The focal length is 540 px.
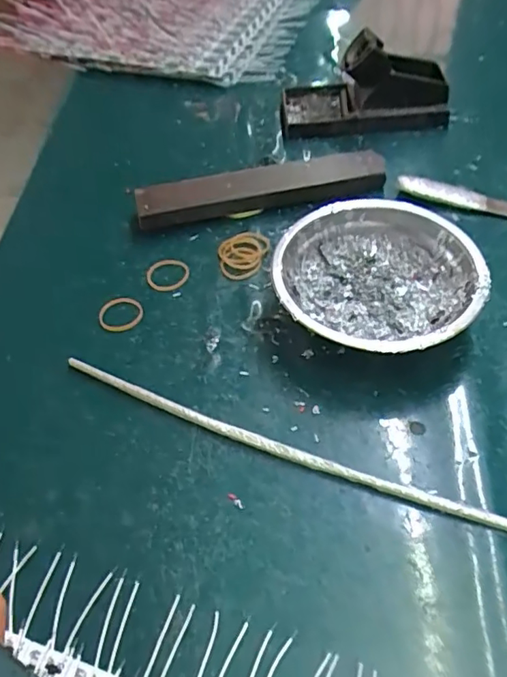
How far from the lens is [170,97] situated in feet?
1.624

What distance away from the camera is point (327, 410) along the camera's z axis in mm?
320

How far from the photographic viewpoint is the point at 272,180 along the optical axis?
0.415 meters

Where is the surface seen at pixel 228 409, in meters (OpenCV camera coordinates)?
(-0.015, 0.043, 0.325)

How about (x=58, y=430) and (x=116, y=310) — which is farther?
(x=116, y=310)

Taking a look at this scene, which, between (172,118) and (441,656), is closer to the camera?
(441,656)

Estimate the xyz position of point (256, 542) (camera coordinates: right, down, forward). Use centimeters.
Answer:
(0.2, 10.3, 27.3)

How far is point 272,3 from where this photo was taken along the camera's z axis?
1.363 feet

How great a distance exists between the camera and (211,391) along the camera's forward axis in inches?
13.05

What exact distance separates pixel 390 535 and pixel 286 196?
0.259 metres

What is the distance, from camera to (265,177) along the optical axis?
1.377 feet

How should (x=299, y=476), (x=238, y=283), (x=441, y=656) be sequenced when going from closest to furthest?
1. (x=441, y=656)
2. (x=299, y=476)
3. (x=238, y=283)

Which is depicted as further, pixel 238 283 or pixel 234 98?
pixel 234 98

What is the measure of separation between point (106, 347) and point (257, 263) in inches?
4.79

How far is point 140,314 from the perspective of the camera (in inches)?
14.71

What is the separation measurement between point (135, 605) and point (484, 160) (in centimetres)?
40.9

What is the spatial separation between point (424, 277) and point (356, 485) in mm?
153

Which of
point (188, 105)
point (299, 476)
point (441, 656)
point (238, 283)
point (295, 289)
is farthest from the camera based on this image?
point (188, 105)

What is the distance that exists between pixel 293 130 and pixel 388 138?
0.081 m

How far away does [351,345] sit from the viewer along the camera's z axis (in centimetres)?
29.6

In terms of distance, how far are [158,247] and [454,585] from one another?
296 millimetres

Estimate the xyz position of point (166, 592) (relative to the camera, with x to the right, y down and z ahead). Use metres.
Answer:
(-0.042, 0.122, 0.260)

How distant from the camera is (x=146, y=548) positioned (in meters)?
0.273
